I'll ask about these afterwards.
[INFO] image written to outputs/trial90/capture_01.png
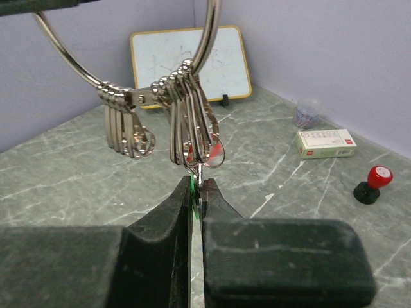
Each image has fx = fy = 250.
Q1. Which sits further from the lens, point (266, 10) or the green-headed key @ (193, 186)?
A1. Point (266, 10).

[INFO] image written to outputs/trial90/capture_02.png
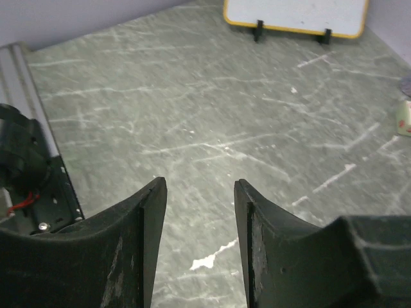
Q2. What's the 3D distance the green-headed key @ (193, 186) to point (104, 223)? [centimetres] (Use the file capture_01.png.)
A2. 38.5 cm.

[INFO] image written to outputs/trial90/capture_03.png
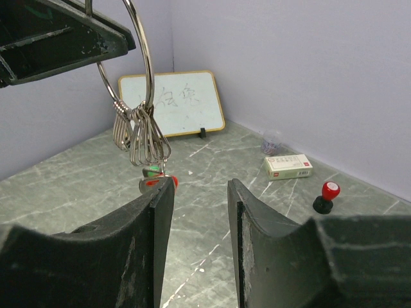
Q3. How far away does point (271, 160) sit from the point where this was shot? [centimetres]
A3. 66.0 cm.

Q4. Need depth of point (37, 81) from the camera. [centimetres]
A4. 59.6 cm.

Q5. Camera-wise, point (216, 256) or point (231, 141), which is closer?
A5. Point (216, 256).

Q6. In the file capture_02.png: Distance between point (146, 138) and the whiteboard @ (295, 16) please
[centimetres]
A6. 40.1 cm.

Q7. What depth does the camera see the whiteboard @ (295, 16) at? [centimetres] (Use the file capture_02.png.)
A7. 52.7 cm.

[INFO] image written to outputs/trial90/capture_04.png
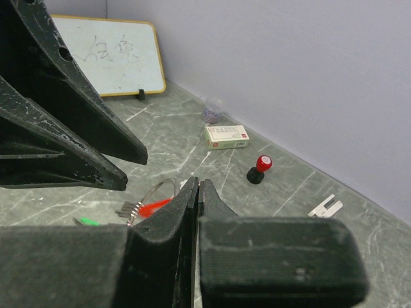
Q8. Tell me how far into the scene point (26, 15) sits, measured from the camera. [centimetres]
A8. 13.6 cm.

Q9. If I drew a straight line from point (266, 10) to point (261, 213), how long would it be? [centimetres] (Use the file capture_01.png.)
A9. 49.1 cm.

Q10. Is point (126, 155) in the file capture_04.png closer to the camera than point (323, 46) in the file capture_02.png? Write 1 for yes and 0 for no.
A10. 1

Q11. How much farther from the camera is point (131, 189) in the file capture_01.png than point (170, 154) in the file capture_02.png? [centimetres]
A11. 7.3 cm.

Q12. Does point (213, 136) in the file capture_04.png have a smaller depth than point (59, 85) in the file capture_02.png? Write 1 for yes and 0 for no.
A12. 0

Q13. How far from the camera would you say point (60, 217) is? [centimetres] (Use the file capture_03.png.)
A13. 53.4 cm.

